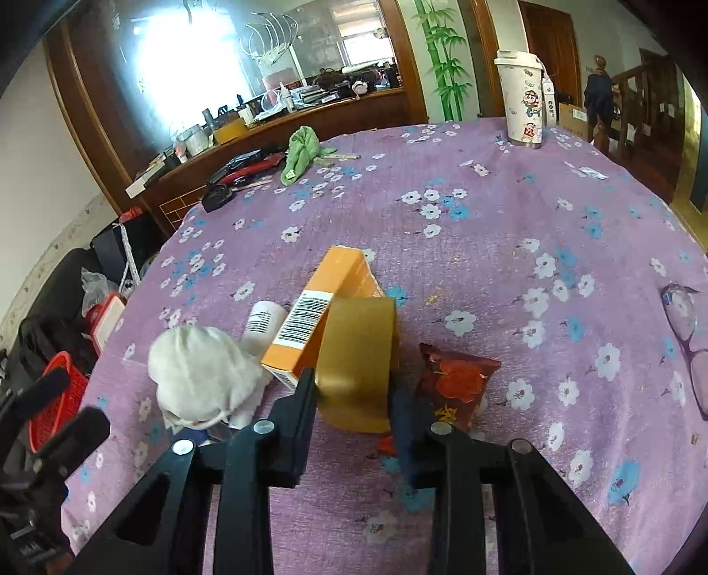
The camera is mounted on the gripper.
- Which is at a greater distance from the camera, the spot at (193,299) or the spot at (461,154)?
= spot at (461,154)
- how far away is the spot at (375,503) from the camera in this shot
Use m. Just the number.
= 0.119
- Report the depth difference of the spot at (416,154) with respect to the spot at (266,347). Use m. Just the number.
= 0.206
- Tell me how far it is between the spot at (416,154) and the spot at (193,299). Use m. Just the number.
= 0.403
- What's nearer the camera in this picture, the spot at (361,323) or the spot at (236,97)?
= spot at (361,323)
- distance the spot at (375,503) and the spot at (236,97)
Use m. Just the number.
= 1.091
